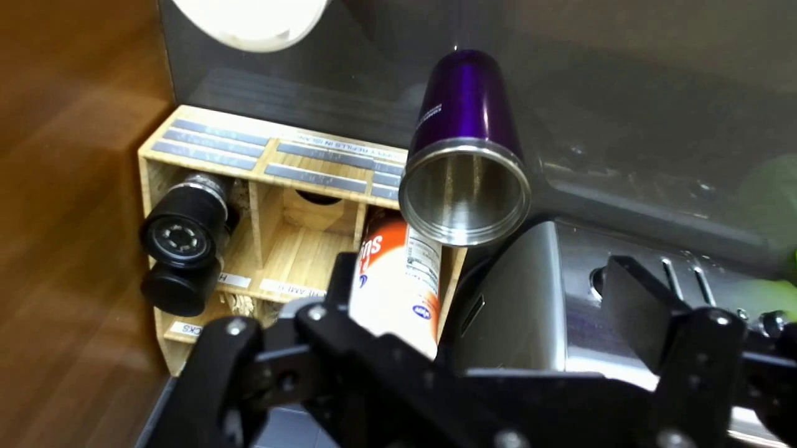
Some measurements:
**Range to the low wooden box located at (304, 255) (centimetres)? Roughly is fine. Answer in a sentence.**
The distance from the camera to the low wooden box located at (304, 255) is 50 centimetres.

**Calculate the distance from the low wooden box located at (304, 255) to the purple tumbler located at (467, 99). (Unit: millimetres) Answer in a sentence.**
The distance separating the low wooden box located at (304, 255) and the purple tumbler located at (467, 99) is roughly 268 millimetres.

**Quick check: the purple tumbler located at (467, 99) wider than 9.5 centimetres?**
no

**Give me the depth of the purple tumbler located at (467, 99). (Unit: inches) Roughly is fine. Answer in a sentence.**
The purple tumbler located at (467, 99) has a depth from the camera of 13 inches.

